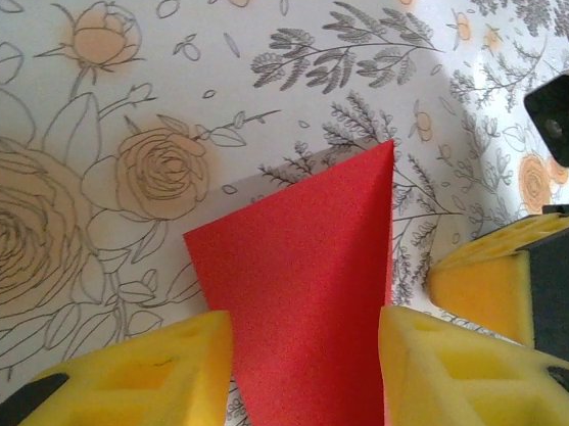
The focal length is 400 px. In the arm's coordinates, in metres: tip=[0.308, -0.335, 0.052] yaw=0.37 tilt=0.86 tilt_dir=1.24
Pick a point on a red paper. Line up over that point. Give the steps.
Red paper: at (296, 264)
Where the gripper would land: (243, 313)
Gap right in the picture: about 0.018 m
Gap up in the picture: about 0.013 m
Picture right, in the arm's axes = (cos(yaw), sin(yaw)) = (cos(0.37), sin(0.37)) = (0.932, 0.362)
Picture up, in the arm's axes = (-sin(yaw), cos(yaw)) = (-0.362, 0.932)
Move = gap right * picture right + gap up * picture up = 0.018 * (0.932, 0.362) + 0.013 * (-0.362, 0.932) = (0.012, 0.019) m
New position = tip + move = (0.308, -0.335) + (0.012, 0.019) = (0.320, -0.316) m
Length of the move = sqrt(0.012^2 + 0.019^2) = 0.022 m
Lined up before moving (within 0.02 m)? 0.022 >= 0.02, so no
